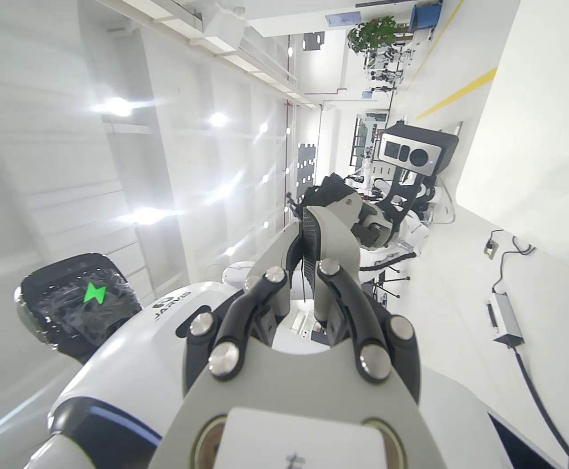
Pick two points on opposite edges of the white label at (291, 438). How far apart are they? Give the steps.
Actual span ≈ 3.7 cm
Edges: (222, 438), (382, 438)
Span in pixels = 382 - 222 = 160 px
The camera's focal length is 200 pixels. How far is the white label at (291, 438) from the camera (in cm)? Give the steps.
Depth = focal length · actual span / span in pixels = 200 · 3.7 / 160 = 4.6 cm
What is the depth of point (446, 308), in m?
1.907
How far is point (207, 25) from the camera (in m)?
3.970
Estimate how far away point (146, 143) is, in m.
3.865
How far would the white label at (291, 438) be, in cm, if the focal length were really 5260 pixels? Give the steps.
Depth = focal length · actual span / span in pixels = 5260 · 3.7 / 160 = 121.6 cm
